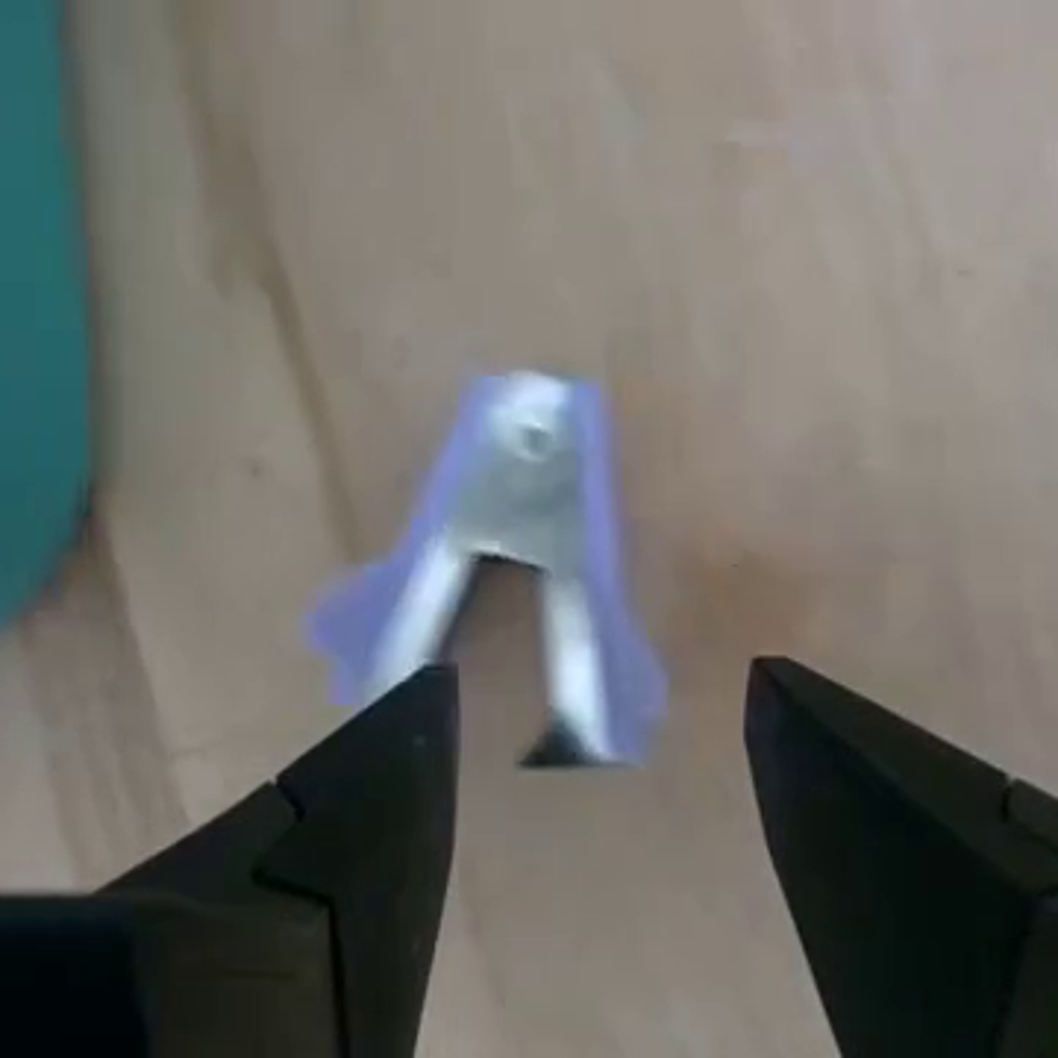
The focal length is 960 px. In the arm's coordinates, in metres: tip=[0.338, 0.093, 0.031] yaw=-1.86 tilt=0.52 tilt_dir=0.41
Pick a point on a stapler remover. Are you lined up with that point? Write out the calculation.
Stapler remover: at (518, 548)
Where the gripper would land: (649, 675)
Offset right in the picture ≈ -0.017 m
Offset up in the picture ≈ 0.018 m
Picture right, in the arm's axes = (cos(yaw), sin(yaw)) = (cos(-1.86), sin(-1.86)) = (-0.285, -0.958)
Picture up, in the arm's axes = (-sin(yaw), cos(yaw)) = (0.958, -0.285)
Move = offset right * picture right + offset up * picture up = -0.017 * (-0.285, -0.958) + 0.018 * (0.958, -0.285) = (0.022, 0.011) m
Goal = tip + move = (0.338, 0.093) + (0.022, 0.011) = (0.360, 0.104) m
Length of the move = sqrt(0.022^2 + 0.011^2) = 0.025 m
Lined up (within 0.02 m)? 0.025 >= 0.02, so no
